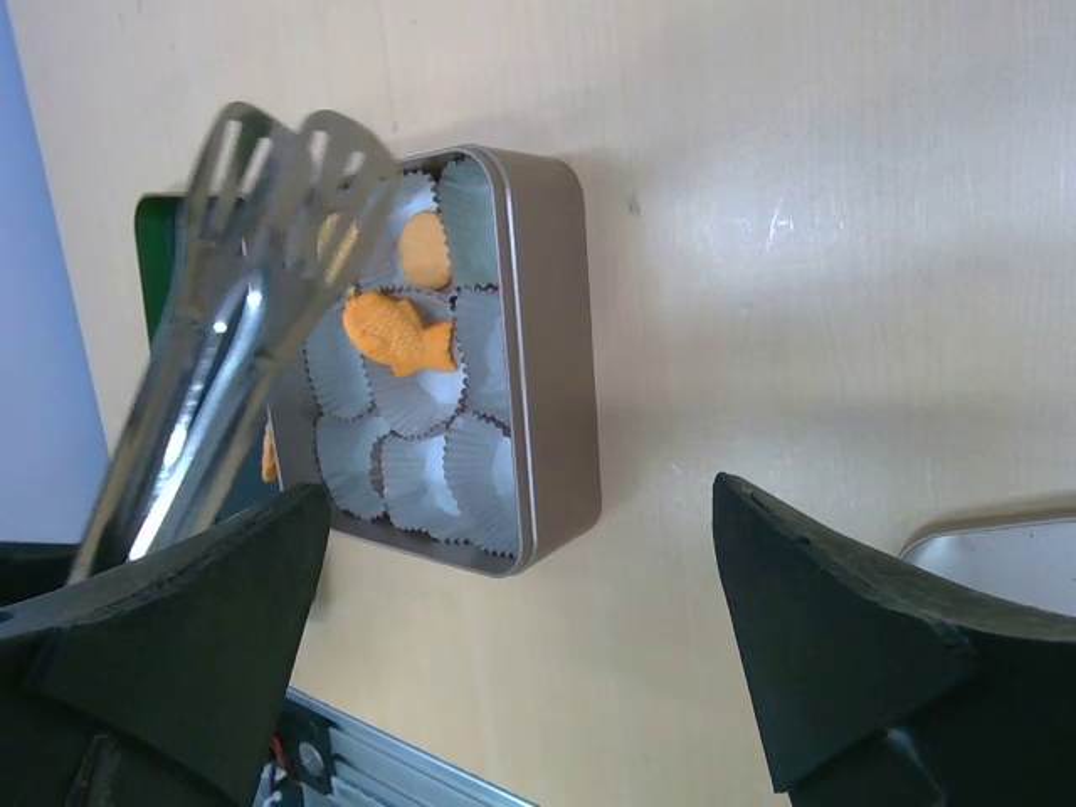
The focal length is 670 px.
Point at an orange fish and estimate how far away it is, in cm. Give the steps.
Pixel: (382, 327)
Endpoints: (399, 300), (399, 375)
Size in pixels = 375 - 300 = 75 px
Actual size ≈ 3.9 cm
Depth = focal length × actual size / size in pixels = 670 × 3.9 / 75 = 34.8 cm
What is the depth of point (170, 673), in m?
0.086
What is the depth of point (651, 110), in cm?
26.5
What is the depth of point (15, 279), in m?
0.661
